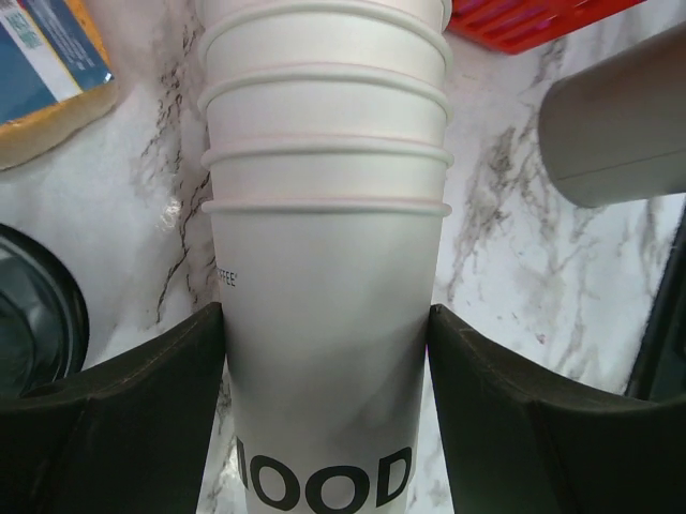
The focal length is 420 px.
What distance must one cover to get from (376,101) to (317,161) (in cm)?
2.1

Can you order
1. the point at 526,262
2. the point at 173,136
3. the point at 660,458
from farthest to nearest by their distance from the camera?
1. the point at 526,262
2. the point at 173,136
3. the point at 660,458

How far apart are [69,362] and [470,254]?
22.8 centimetres

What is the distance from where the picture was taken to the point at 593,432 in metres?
0.050

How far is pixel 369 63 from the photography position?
104 millimetres

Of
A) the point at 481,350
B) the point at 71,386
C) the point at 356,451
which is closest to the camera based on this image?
the point at 71,386

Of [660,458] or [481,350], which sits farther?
[481,350]

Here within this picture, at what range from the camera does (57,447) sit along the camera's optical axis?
2.36 inches

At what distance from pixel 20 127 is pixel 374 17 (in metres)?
0.137

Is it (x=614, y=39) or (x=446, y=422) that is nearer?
(x=446, y=422)

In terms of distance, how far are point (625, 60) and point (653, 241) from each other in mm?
178

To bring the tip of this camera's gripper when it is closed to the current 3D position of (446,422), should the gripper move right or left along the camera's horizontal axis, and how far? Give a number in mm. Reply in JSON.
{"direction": "right", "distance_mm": 36}

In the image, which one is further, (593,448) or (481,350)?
(481,350)

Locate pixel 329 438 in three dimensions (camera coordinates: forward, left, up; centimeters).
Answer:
(11.9, 0.5, -5.0)

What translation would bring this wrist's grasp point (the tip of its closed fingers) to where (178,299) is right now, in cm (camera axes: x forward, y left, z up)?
(5.3, 7.4, 0.1)

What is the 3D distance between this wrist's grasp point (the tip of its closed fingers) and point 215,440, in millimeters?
108

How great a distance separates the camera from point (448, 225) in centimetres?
27.3

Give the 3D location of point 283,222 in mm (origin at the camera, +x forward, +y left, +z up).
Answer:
(106, 16, 10)

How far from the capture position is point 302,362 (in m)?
0.114

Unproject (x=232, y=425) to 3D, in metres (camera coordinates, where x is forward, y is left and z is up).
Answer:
(0.211, 0.057, -0.083)

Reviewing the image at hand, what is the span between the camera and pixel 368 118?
0.104m

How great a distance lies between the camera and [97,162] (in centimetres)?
18.9

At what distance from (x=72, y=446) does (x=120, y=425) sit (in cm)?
1.3

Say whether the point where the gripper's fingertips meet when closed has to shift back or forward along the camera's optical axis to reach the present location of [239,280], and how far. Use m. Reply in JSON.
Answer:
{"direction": "back", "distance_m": 0.031}

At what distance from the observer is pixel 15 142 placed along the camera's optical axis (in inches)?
6.26

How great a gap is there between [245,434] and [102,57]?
15.2cm

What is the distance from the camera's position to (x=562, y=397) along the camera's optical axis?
0.229 ft
